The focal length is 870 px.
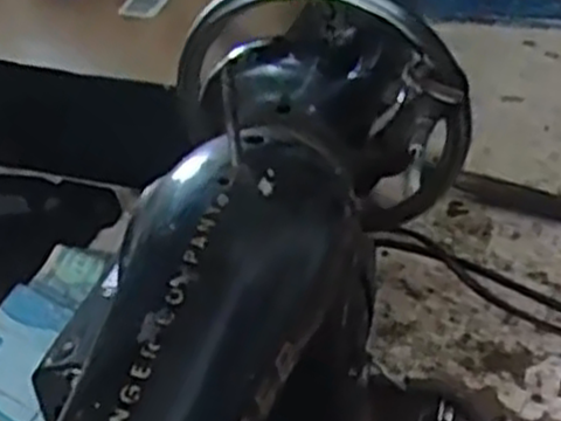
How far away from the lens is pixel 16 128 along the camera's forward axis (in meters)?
0.586

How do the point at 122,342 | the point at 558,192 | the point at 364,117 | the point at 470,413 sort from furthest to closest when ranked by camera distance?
the point at 558,192 > the point at 470,413 > the point at 364,117 > the point at 122,342

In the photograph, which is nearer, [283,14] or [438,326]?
[283,14]

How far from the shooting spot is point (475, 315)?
0.486 m

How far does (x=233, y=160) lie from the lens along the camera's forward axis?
29.9 cm

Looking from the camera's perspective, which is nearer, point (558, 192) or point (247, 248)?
point (247, 248)

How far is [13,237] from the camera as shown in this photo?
0.542m

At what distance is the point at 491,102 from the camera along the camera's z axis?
63.7 cm

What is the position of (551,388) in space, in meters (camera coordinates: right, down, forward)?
(0.137, 0.090, 0.446)

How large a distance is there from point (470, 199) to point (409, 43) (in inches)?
8.81

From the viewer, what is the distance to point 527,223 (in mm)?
539

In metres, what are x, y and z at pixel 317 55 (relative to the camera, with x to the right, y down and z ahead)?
(0.015, -0.062, 0.345)

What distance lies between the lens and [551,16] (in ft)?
2.324

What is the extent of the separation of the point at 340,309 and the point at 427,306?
0.607 feet

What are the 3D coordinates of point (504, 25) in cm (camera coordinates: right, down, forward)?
(18.2, -15.1, 71.3)

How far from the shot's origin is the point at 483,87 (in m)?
0.653

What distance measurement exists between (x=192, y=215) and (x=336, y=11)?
0.115 meters

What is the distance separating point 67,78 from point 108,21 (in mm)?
102

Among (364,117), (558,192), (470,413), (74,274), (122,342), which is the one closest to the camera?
(122,342)

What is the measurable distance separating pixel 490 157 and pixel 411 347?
17.9cm

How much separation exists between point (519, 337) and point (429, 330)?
4.7cm

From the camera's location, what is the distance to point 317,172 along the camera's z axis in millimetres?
315

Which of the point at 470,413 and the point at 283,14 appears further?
the point at 470,413
